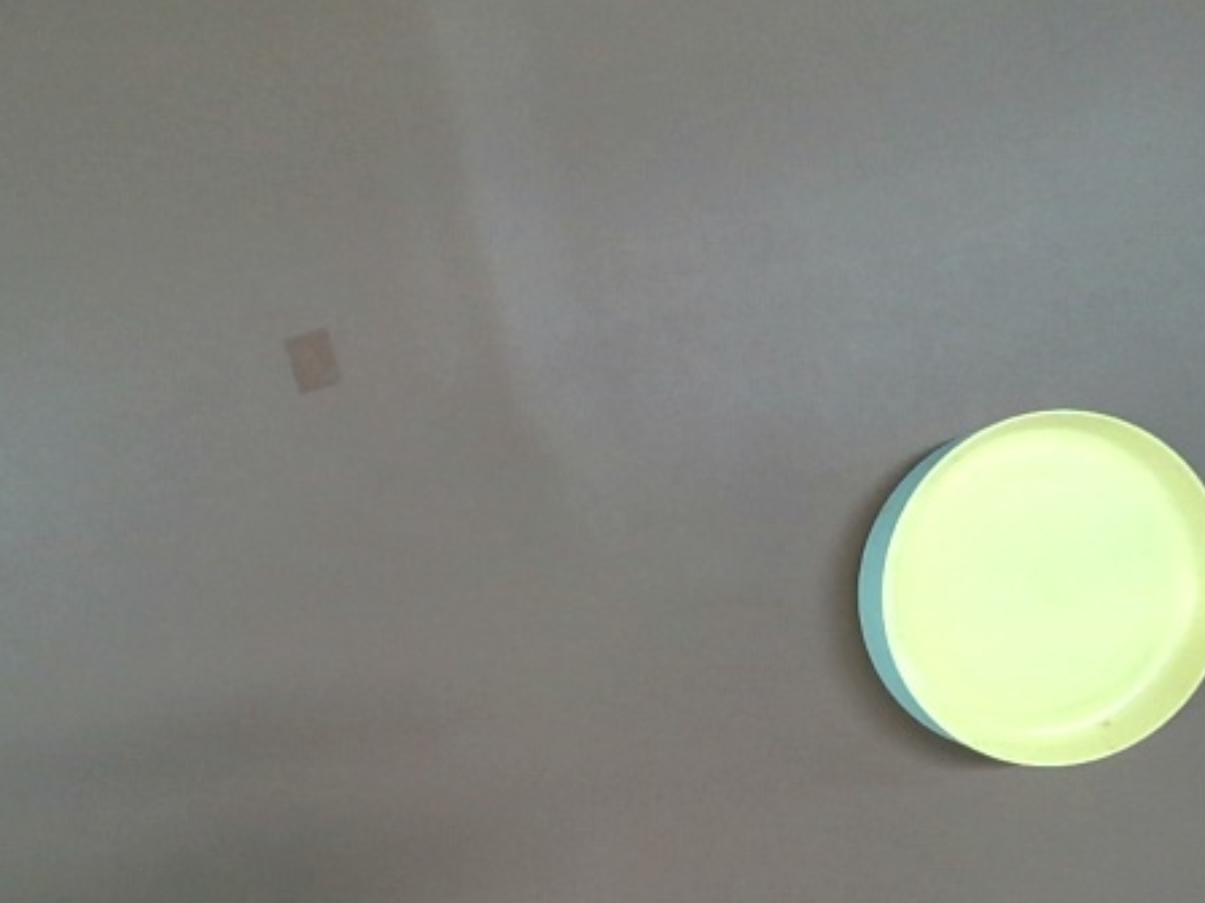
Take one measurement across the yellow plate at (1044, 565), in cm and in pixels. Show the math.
Real size ≈ 18.9 cm
Opposite edges: (1046, 412), (1046, 764)
Size in the image = 764 - 412 = 352 px
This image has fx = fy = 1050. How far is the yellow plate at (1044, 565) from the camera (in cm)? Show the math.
Depth = focal length · real size / size in the image = 1050 · 18.9 / 352 = 56.4 cm
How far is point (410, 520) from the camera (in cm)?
55.6
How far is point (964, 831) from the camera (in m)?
0.582
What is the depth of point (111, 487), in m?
0.550
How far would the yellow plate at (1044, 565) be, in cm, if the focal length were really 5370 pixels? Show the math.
Depth = focal length · real size / size in the image = 5370 · 18.9 / 352 = 288.3 cm
